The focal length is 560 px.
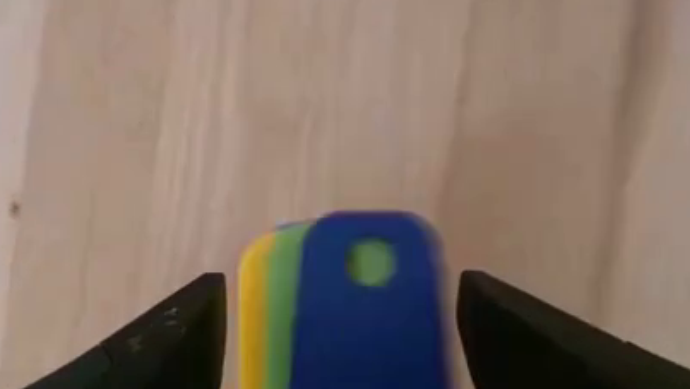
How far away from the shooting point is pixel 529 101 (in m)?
0.170

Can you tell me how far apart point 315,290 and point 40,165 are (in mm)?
122

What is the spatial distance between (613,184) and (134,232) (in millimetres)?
147

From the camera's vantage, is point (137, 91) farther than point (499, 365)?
Yes

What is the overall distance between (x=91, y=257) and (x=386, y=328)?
0.376 feet

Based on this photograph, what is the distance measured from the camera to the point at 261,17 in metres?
0.175

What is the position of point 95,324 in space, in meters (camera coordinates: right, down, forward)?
(-0.082, 0.043, 0.174)

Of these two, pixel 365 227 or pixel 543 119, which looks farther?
pixel 543 119

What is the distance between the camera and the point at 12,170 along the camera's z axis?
177mm

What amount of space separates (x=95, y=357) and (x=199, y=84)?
12.3cm

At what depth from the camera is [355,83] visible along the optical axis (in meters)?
0.173

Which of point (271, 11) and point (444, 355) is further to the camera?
point (271, 11)

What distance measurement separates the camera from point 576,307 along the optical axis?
0.551 ft

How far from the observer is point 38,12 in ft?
0.585

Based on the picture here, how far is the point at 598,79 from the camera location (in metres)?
0.170

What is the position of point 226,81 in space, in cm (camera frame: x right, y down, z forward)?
(-3.8, -3.6, 17.5)

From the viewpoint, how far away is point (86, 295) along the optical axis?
0.574 feet

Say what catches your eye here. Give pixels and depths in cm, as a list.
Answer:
- stacked handles (350, 352): 10.4 cm
